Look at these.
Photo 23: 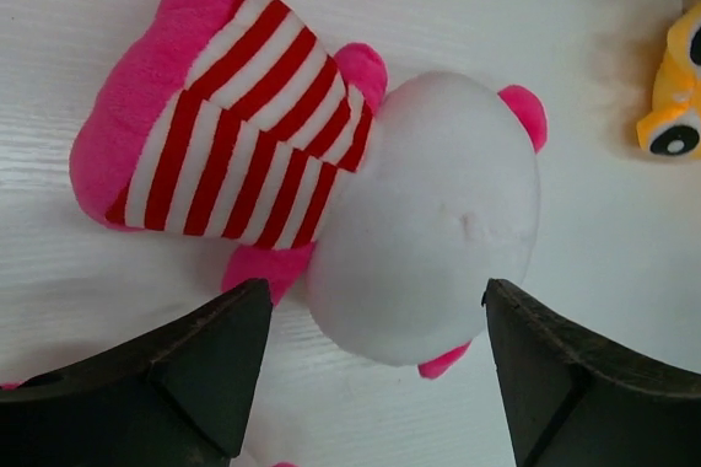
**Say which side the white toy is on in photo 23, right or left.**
Left

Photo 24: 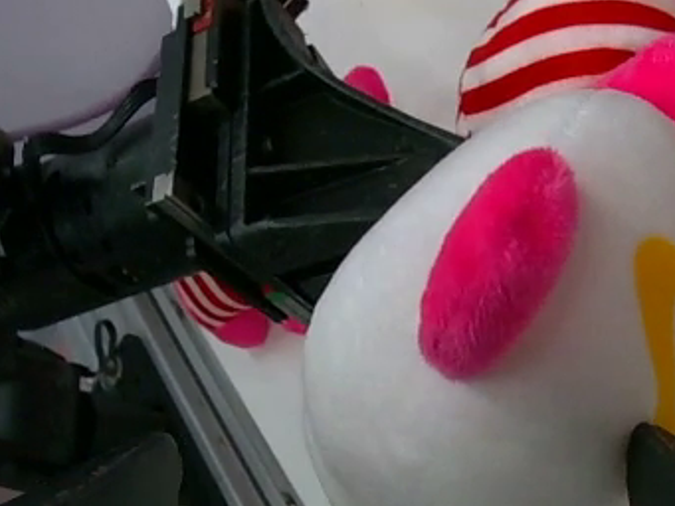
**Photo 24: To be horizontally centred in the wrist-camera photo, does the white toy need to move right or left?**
Left

